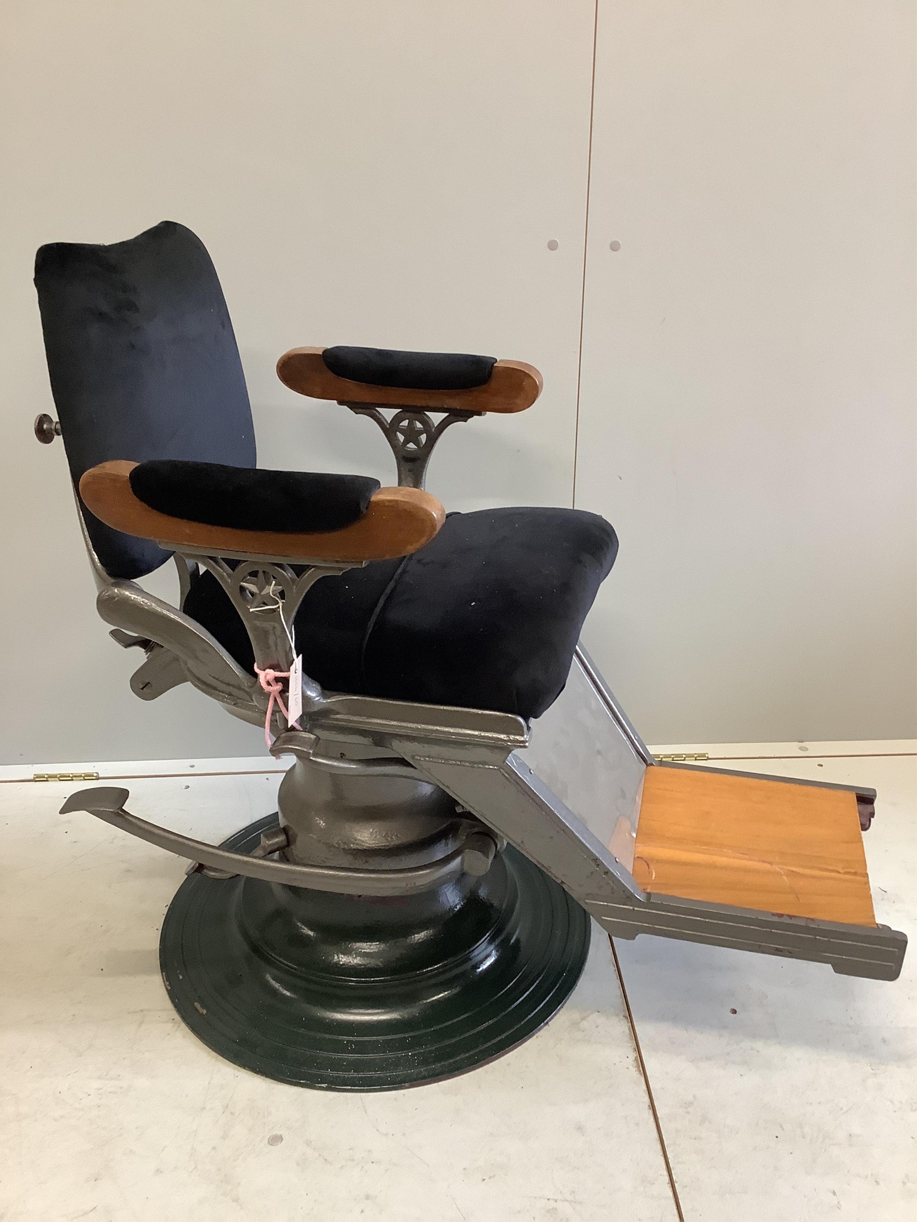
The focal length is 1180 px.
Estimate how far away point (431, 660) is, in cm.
147.5
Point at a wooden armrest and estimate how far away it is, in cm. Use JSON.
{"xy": [351, 541], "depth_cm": 134.4}
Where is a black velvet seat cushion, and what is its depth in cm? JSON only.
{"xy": [449, 611], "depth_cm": 151.1}
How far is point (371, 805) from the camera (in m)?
1.760
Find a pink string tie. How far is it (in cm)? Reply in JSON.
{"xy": [274, 694], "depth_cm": 148.3}
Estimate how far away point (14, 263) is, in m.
1.996
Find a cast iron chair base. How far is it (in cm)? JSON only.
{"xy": [372, 973], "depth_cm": 175.7}
